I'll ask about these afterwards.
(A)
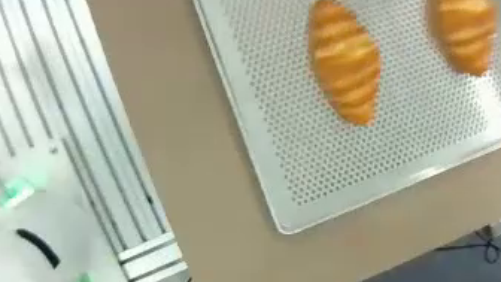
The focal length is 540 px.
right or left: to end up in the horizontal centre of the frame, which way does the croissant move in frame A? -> left
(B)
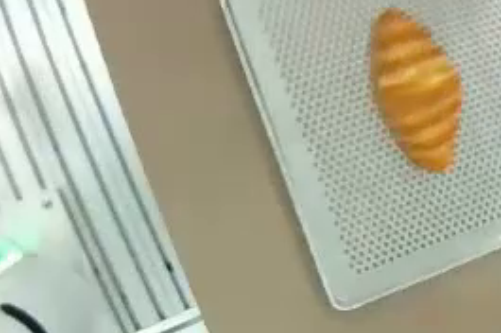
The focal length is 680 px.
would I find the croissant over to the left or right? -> right
